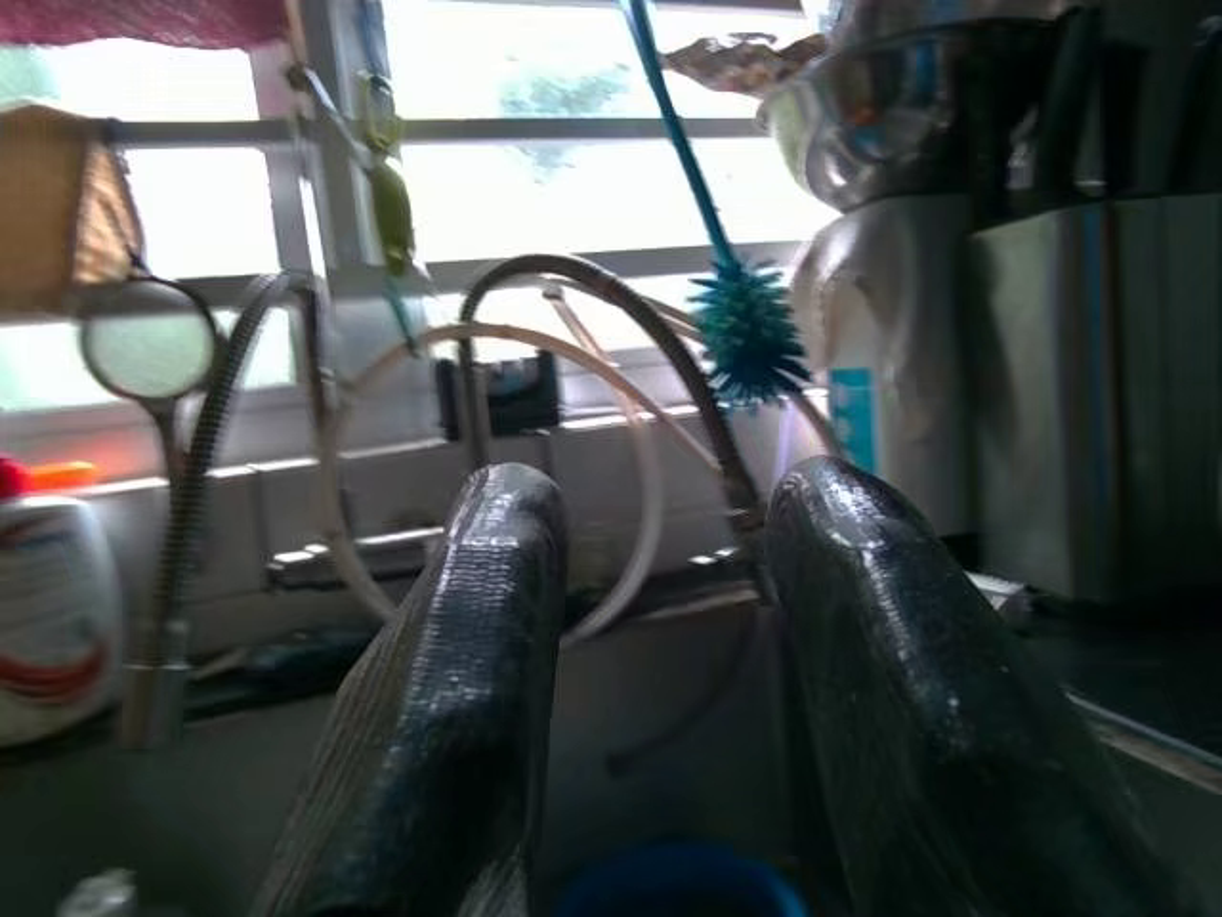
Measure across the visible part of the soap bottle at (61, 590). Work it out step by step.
Physical size ≈ 13.3 cm
Edges: (61, 497), (61, 730)
Size in pixels = 730 − 497 = 233 px
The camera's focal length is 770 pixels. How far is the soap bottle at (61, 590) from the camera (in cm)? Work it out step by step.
Depth = focal length × physical size ÷ size in pixels = 770 × 13.3 ÷ 233 = 44.0 cm
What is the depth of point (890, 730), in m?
0.062
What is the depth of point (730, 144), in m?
0.607
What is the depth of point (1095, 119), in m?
0.469
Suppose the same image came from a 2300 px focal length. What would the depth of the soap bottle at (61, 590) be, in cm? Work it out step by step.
Depth = focal length × physical size ÷ size in pixels = 2300 × 13.3 ÷ 233 = 131.3 cm
